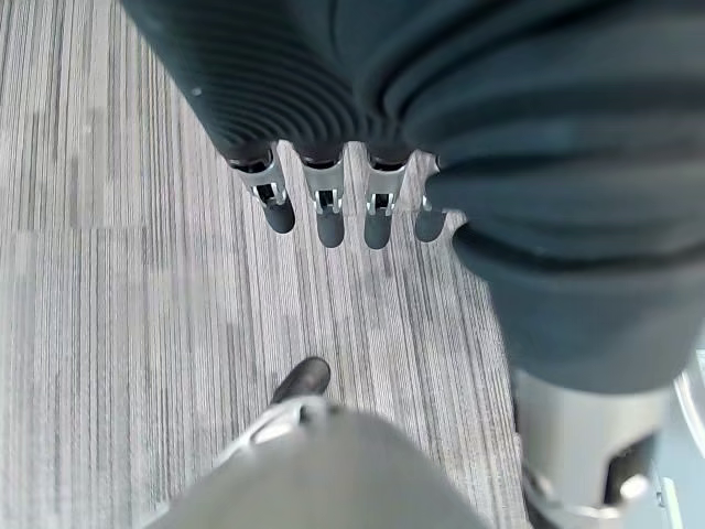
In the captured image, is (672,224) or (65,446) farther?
(65,446)

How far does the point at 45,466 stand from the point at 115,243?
1.077ft

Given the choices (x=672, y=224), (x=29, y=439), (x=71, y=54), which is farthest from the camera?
(x=71, y=54)

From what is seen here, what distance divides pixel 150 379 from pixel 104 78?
20.28 inches

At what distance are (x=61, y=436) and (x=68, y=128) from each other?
1.572ft

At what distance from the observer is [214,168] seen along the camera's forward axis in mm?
595

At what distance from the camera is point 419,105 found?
0.065 meters

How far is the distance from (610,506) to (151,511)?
1.960ft

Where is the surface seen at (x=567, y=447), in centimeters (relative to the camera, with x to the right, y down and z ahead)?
(5.3, 4.1, 8.8)

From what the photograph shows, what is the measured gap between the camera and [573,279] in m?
0.066

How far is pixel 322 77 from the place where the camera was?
0.071m

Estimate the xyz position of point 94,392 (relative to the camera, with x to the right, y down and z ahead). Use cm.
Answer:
(-38.3, 15.6, 49.8)

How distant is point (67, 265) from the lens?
523 mm

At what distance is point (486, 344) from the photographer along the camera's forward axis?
2.053 feet

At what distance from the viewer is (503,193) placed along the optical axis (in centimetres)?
6.4

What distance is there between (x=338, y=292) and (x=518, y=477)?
0.442m

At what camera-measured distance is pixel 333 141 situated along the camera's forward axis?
9.5cm

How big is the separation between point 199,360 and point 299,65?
0.542m

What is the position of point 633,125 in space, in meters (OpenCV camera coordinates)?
(0.040, -0.023, 0.050)

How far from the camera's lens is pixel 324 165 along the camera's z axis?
0.127 metres

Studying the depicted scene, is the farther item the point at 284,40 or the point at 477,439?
the point at 477,439

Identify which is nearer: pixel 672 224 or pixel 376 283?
pixel 672 224

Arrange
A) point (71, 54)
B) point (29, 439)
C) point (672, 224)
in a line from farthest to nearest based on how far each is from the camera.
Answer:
point (71, 54), point (29, 439), point (672, 224)
